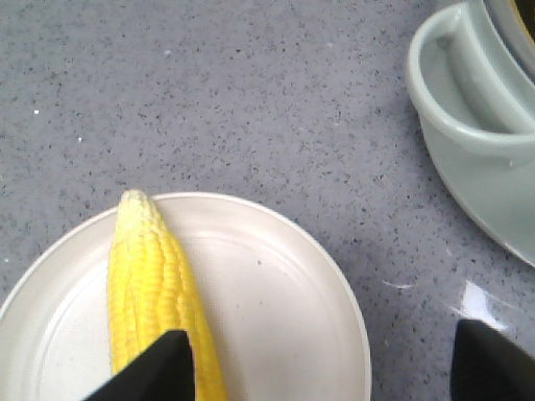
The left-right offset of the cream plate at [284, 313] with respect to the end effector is 1.9 cm to the left.
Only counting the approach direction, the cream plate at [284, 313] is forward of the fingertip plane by 14.7 cm.
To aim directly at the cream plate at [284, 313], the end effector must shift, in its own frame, down.
